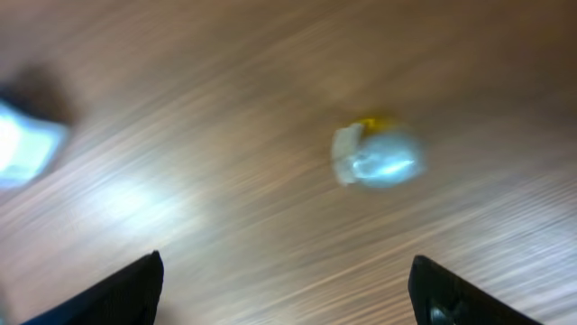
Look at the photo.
**Question:** Measured only along the gripper's pointing direction, how far away from the fingertips is the bottle at (32, 136) (millimeters)?
**Answer:** 244 mm.

**Question:** left or right to line up w/ the bottle at (32, 136)?
**Answer:** Left.

